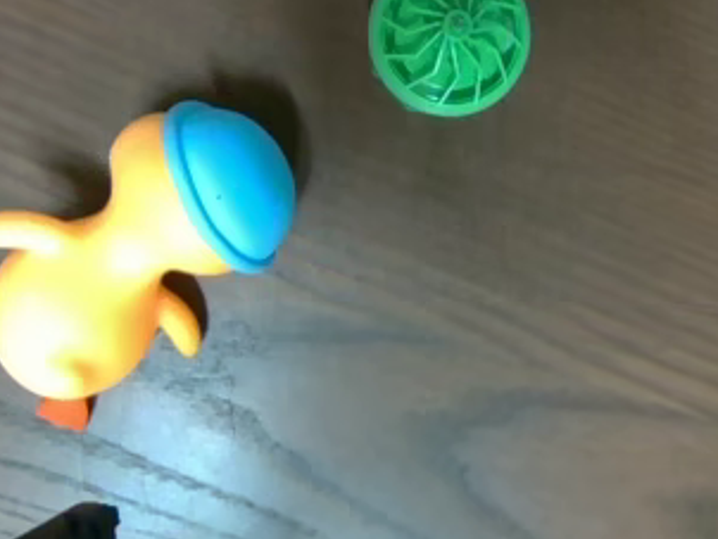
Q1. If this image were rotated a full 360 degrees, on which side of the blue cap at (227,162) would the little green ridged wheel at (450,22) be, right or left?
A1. right

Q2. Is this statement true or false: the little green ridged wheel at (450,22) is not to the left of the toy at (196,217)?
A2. true

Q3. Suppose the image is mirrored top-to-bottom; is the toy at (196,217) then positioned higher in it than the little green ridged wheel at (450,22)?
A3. yes

